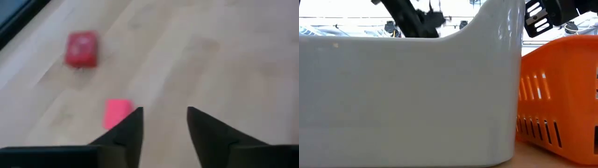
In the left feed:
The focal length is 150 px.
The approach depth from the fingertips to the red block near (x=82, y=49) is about 15 cm.
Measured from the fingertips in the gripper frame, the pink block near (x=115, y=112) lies 6 cm left, 5 cm down and 8 cm forward.
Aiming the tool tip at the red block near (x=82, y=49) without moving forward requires 12 cm left and 3 cm up.
